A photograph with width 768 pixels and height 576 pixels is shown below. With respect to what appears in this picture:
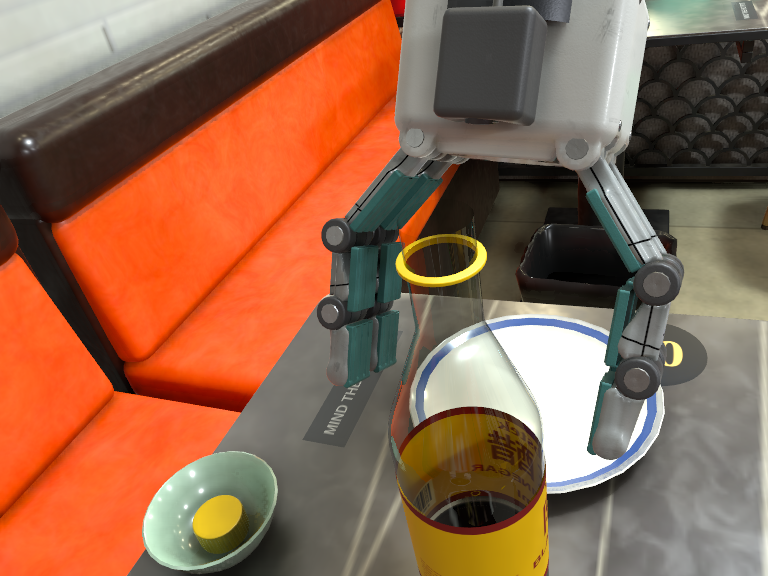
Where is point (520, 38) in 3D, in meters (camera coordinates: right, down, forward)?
(0.044, -0.080, 0.199)

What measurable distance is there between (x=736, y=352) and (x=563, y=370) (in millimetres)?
124

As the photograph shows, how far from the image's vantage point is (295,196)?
1471mm

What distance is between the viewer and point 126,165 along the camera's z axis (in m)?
1.014

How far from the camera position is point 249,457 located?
0.408m

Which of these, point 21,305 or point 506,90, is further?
point 21,305

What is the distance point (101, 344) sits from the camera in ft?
3.433

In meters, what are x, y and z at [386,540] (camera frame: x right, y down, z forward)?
(0.002, 0.152, 0.375)

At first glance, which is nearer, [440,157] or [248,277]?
[440,157]

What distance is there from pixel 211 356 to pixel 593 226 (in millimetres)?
835

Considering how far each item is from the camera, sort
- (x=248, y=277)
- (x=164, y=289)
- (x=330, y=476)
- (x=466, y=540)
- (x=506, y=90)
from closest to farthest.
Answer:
(x=506, y=90)
(x=466, y=540)
(x=330, y=476)
(x=164, y=289)
(x=248, y=277)

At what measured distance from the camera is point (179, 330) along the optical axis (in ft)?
3.677

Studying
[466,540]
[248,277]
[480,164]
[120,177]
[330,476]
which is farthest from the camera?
[480,164]

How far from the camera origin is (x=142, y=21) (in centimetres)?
122.0

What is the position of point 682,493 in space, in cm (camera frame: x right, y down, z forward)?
(17.6, 12.1, 36.7)

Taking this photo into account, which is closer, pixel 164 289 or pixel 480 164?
pixel 164 289

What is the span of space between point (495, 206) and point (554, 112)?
2.060 metres

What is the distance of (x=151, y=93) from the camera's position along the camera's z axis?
1.052m

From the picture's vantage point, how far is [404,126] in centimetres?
24.4

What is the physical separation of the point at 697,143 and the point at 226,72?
1548 mm

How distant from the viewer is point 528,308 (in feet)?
1.748

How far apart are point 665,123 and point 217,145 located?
1.491 metres

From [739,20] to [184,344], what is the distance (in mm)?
1116
